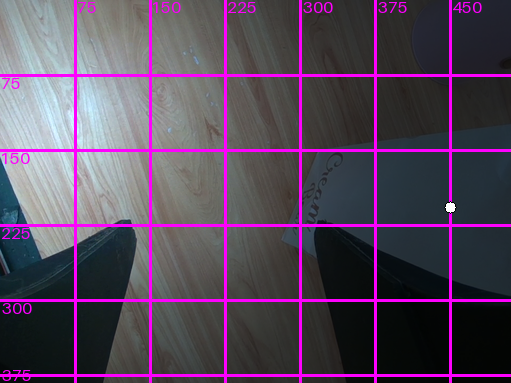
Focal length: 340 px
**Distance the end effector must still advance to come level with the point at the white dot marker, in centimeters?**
3.0 cm in the pointing direction.

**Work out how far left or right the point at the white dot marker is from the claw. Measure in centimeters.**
12.4 cm right or so.

